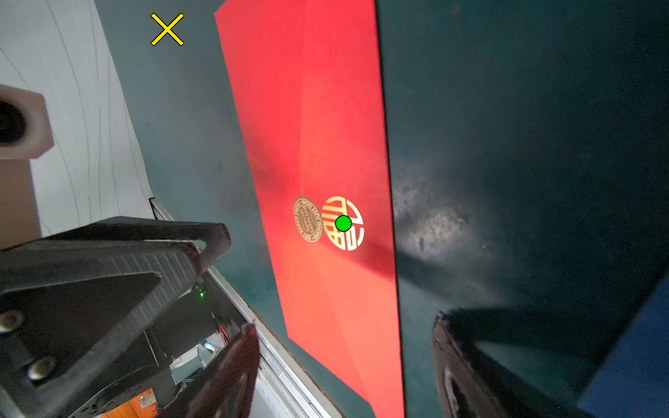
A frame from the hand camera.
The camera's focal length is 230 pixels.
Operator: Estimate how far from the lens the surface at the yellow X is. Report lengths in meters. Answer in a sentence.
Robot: Its depth is about 0.191 metres.
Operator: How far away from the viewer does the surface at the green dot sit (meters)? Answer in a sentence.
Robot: Its depth is about 0.114 metres.
